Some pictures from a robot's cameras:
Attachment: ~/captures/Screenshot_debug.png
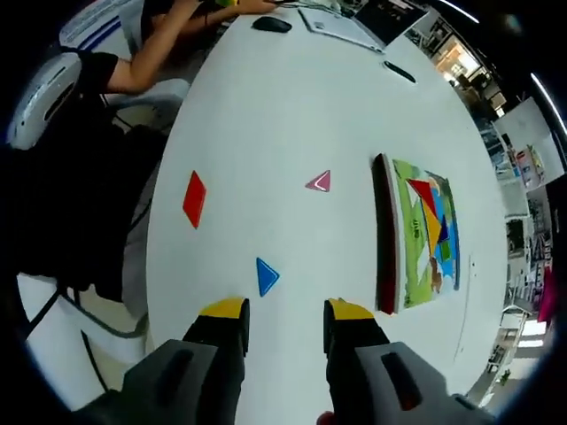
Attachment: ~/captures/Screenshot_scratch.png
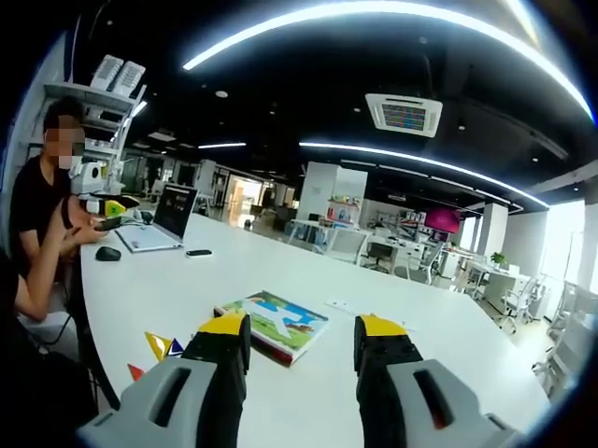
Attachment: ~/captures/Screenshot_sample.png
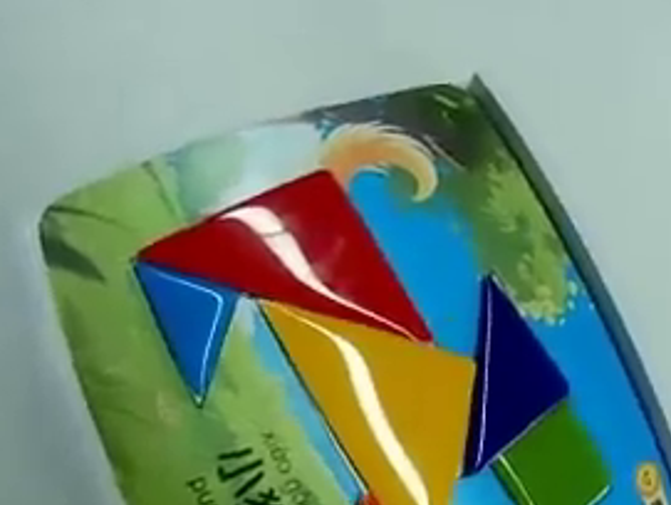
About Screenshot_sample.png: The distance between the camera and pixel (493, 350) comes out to 14.1 centimeters.
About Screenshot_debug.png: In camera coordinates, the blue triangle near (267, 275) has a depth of 18.0 centimeters.
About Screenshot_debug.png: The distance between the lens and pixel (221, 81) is 22.8 centimeters.
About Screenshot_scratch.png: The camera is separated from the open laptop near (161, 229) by 80.8 centimeters.
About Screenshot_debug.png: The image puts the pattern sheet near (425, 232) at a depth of 20.5 centimeters.
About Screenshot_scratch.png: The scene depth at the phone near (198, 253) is 70.0 centimeters.
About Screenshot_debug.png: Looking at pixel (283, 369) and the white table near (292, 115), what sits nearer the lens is pixel (283, 369).
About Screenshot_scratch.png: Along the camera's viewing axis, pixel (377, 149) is 359.4 centimeters out.
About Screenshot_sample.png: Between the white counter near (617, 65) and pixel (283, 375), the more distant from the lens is the white counter near (617, 65).
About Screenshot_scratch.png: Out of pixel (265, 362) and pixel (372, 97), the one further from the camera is pixel (372, 97).
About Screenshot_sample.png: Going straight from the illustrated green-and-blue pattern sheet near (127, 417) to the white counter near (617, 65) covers 28.2 centimeters.
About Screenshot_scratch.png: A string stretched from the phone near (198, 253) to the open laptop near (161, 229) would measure 32.7 centimeters.
